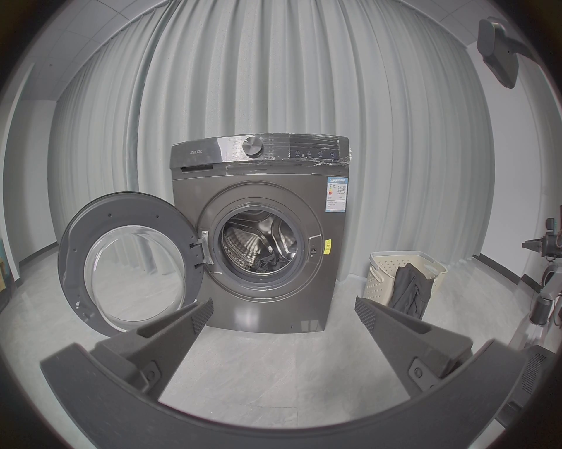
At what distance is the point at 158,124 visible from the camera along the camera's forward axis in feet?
2.41

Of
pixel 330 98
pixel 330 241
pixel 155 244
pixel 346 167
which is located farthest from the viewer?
pixel 330 98

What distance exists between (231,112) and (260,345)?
4.274ft

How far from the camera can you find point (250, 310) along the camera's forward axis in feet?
1.96

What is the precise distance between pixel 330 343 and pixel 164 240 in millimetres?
802

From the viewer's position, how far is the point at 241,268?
2.059ft

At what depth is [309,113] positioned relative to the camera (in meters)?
0.79

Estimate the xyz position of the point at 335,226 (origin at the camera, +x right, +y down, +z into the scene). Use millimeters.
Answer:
(180, 8, 489)

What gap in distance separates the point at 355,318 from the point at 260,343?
0.53 metres

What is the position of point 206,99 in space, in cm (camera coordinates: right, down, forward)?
(-48.5, -81.6, 76.0)

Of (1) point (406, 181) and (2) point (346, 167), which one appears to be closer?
(2) point (346, 167)

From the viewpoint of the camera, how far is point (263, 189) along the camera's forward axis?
467 mm

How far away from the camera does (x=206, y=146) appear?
419 millimetres

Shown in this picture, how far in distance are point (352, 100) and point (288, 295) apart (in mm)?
1106

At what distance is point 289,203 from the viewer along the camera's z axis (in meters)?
0.48

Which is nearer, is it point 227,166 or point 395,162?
point 227,166

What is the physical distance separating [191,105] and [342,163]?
97.3 cm

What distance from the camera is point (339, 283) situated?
103.7 centimetres

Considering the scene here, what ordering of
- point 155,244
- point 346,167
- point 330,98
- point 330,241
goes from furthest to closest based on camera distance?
point 330,98 > point 330,241 > point 346,167 > point 155,244

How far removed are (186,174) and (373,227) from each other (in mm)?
1091

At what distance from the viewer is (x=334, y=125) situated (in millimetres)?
807

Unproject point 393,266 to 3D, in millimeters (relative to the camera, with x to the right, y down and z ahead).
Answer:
(659, 246, 741)

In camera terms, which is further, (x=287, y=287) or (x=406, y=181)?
(x=406, y=181)
